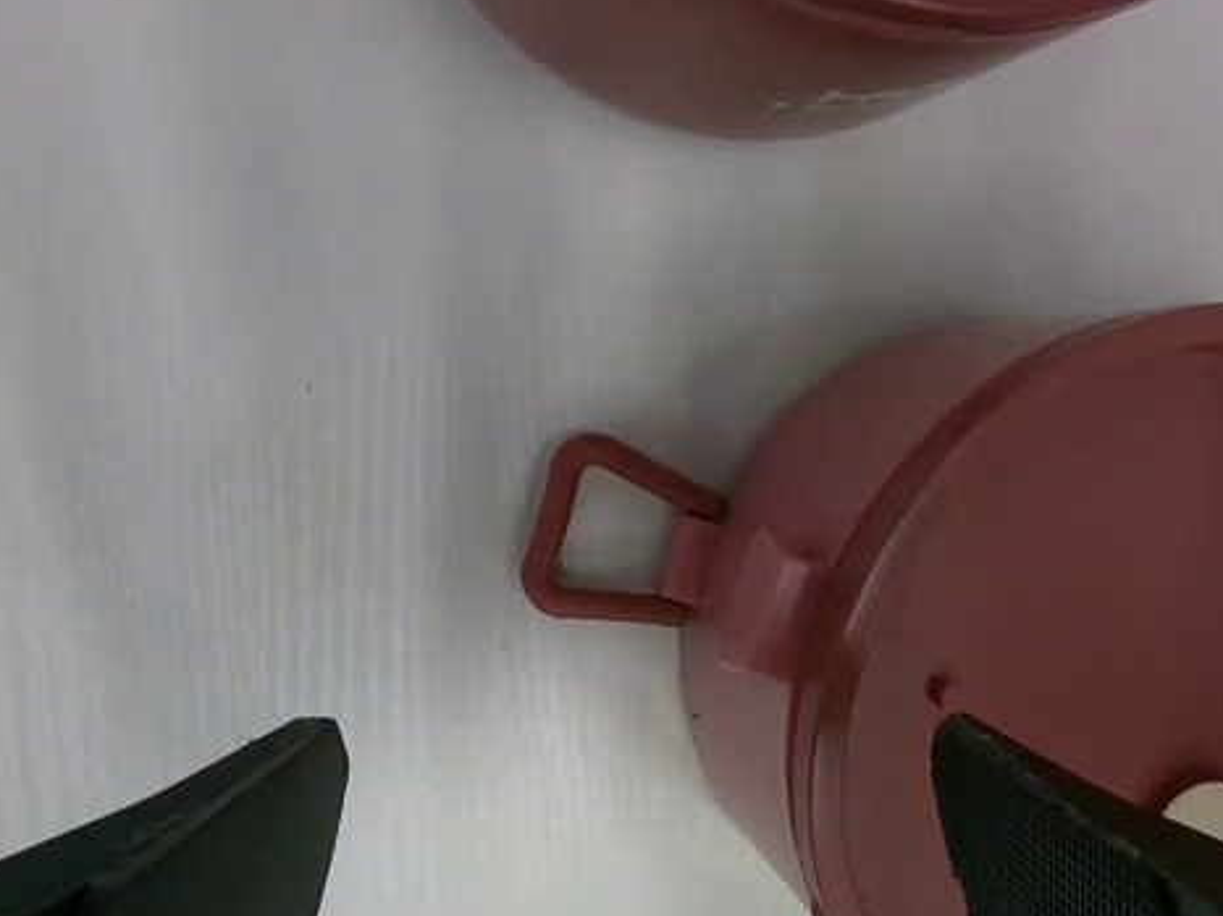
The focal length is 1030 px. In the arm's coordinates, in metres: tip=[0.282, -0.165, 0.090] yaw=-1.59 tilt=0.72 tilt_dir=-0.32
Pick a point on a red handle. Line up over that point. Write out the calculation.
Red handle: at (583, 452)
Where the gripper would land: (545, 635)
Error right in the image ~ 0.008 m
Error up in the image ~ 0.039 m
Image right, in the arm's axes = (cos(yaw), sin(yaw)) = (cos(-1.59), sin(-1.59)) = (-0.019, -1.000)
Image up, in the arm's axes = (-sin(yaw), cos(yaw)) = (1.000, -0.019)
Move = error right * image right + error up * image up = 0.008 * (-0.019, -1.000) + 0.039 * (1.000, -0.019) = (0.039, -0.009) m
New position = tip + move = (0.282, -0.165) + (0.039, -0.009) = (0.321, -0.174) m
Length of the move = sqrt(0.039**2 + (-0.009)**2) = 0.040 m
Lined up already (within 0.02 m)? 0.040 >= 0.02, so no
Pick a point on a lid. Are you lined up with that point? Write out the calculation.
Lid: at (1161, 555)
Where the gripper would land: (545, 635)
Error right in the image ~ 0.101 m
Error up in the image ~ 0.021 m
Image right, in the arm's axes = (cos(yaw), sin(yaw)) = (cos(-1.59), sin(-1.59)) = (-0.019, -1.000)
Image up, in the arm's axes = (-sin(yaw), cos(yaw)) = (1.000, -0.019)
Move = error right * image right + error up * image up = 0.101 * (-0.019, -1.000) + 0.021 * (1.000, -0.019) = (0.019, -0.101) m
New position = tip + move = (0.282, -0.165) + (0.019, -0.101) = (0.301, -0.266) m
Length of the move = sqrt(0.019**2 + (-0.101)**2) = 0.103 m
Lined up (within 0.02 m)? 0.103 >= 0.02, so no
